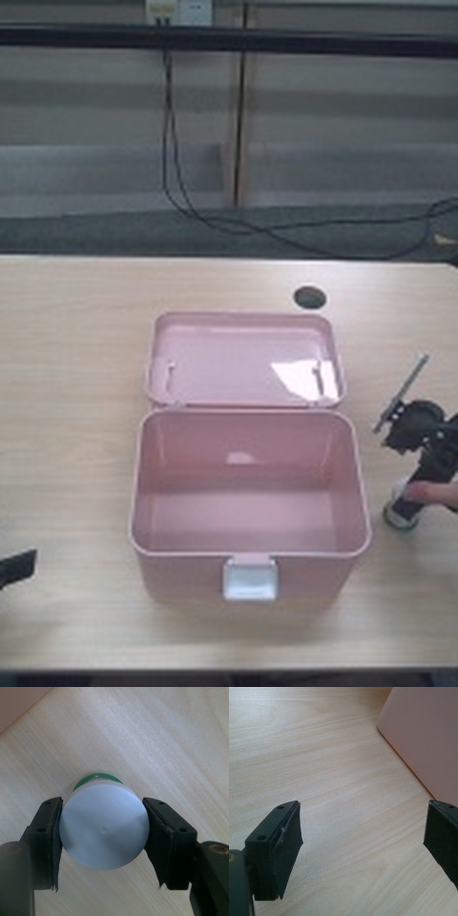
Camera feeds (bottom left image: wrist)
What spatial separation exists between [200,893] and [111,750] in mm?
103

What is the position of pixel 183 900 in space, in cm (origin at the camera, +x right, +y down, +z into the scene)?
(5.6, 8.1, 18.0)

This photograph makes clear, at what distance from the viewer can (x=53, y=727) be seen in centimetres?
13.6

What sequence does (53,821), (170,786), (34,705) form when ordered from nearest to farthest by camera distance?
(53,821), (34,705), (170,786)

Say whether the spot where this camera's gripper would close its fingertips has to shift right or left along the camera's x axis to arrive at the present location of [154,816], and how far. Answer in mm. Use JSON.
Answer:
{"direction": "right", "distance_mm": 24}

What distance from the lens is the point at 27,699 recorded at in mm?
113

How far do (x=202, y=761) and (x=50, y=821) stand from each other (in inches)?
4.71

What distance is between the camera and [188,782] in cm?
15.6

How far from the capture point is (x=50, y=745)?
13.8 centimetres

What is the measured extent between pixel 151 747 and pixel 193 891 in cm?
10.0

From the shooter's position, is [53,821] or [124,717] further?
[124,717]

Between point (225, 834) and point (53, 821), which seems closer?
point (53, 821)

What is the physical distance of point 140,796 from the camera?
0.508 ft

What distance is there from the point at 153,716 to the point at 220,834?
101mm

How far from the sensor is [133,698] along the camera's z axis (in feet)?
0.454

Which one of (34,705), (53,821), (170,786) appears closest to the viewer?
(53,821)

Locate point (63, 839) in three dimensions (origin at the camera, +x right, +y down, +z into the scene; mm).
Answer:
(-22, 16, 87)

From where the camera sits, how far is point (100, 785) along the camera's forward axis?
86mm

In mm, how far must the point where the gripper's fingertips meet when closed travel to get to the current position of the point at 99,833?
28

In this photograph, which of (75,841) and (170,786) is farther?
(170,786)

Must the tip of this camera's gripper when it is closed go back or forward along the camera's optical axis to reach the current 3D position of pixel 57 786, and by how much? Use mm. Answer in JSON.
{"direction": "forward", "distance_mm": 33}

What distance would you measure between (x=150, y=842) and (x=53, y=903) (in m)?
0.120

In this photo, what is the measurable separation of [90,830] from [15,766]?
8.8cm

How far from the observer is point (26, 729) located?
0.134 meters

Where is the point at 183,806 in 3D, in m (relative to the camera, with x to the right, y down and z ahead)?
(0.050, 0.004, 0.160)

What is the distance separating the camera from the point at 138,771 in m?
0.150

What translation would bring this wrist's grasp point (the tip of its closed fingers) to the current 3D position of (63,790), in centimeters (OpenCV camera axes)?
(-2.9, -1.4, 3.4)
